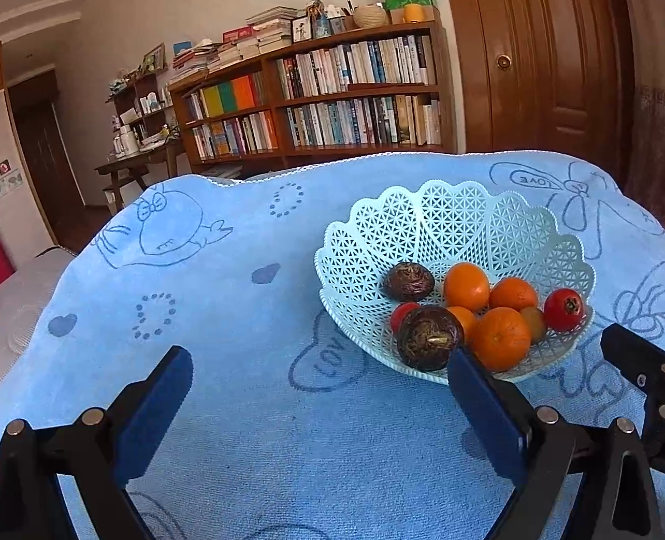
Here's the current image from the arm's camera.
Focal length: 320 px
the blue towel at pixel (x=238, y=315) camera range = 28.0 cm
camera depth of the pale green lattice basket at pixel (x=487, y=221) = 28.3 cm
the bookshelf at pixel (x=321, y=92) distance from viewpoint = 130.9 cm
